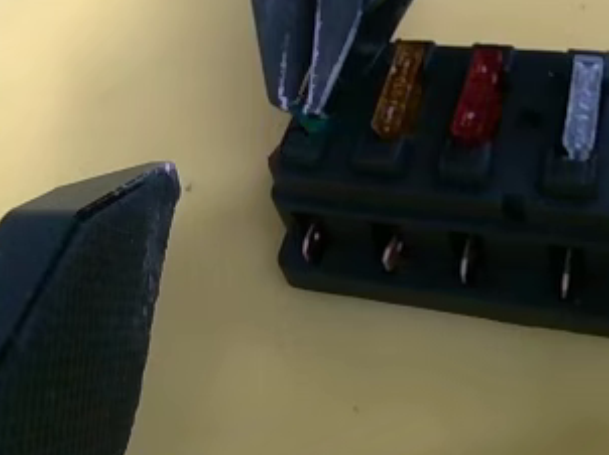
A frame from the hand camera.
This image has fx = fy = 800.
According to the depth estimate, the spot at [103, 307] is 3.2 inches from the camera.
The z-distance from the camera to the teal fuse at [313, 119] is 5.4 inches.
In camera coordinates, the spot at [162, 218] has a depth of 4.0 inches.
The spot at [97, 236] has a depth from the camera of 3.2 inches.
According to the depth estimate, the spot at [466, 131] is 5.1 inches from the camera.
